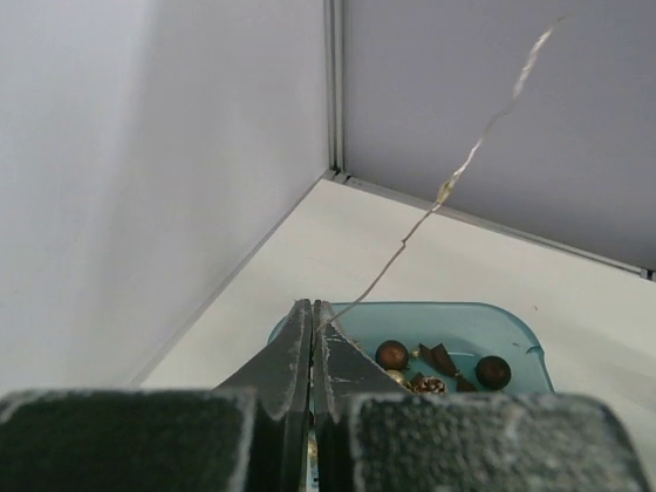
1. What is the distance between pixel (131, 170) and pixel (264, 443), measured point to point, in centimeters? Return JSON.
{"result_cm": 57.3}
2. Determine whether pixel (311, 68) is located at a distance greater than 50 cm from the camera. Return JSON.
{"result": true}
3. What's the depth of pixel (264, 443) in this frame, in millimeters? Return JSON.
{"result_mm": 46}
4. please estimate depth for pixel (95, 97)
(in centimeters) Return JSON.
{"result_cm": 48.4}
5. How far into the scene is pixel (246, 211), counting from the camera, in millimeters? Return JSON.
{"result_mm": 811}
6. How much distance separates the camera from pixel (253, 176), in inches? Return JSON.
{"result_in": 31.3}
